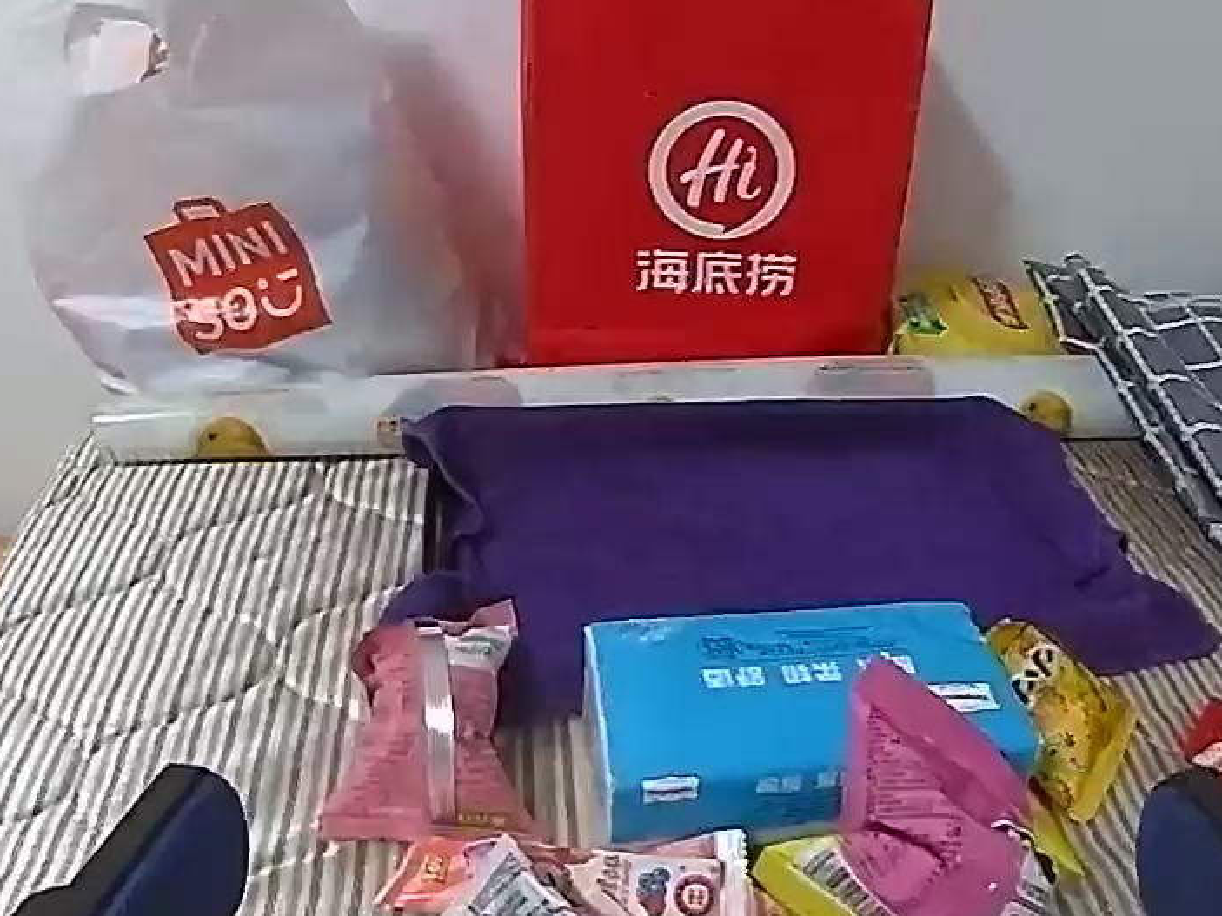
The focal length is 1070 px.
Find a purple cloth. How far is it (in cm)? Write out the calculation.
Pixel: (670, 506)
Endpoints: (429, 565), (1124, 553)
Span in pixels = √((1124 − 429)² + (565 − 553)²) = 695 px
True span ≈ 33.7 cm
Distance from the camera = focal length × true span ÷ span in pixels = 1070 × 33.7 ÷ 695 = 51.9 cm
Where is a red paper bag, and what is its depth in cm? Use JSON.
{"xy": [717, 113], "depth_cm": 58.3}
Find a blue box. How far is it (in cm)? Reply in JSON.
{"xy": [717, 710], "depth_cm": 36.0}
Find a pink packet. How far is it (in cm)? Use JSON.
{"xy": [428, 765], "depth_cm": 35.6}
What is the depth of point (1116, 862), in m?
0.374
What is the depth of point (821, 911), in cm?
31.1
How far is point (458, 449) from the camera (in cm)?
56.1
